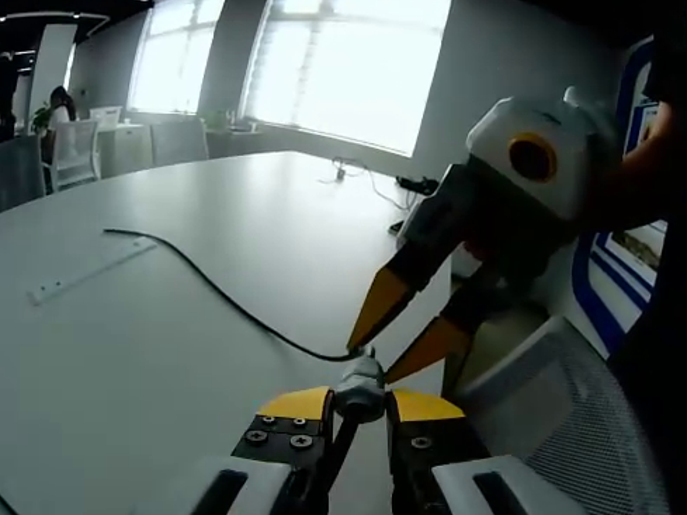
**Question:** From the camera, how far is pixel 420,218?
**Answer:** 0.172 m

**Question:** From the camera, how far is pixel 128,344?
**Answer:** 0.297 m

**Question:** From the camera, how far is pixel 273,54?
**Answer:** 2.404 m

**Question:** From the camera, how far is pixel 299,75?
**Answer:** 2.385 m

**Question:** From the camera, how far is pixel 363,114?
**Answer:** 2.310 m

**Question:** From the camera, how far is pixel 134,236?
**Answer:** 0.530 m

